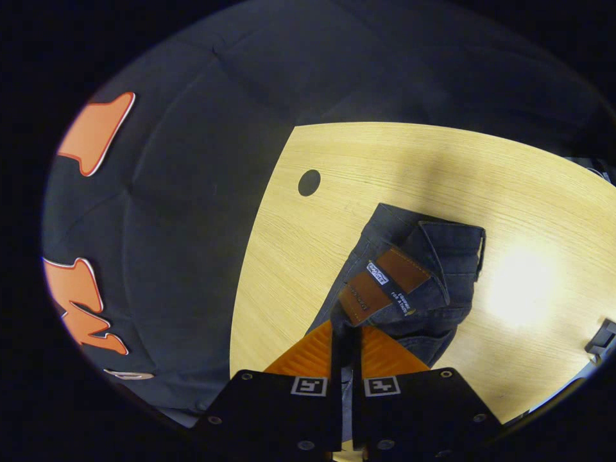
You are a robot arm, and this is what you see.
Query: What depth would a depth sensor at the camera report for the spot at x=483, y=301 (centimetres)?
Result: 14.2
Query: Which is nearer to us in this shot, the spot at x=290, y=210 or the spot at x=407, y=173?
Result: spot at x=407, y=173
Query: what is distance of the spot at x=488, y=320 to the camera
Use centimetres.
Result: 13.1
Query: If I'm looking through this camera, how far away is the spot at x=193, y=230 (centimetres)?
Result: 42.6
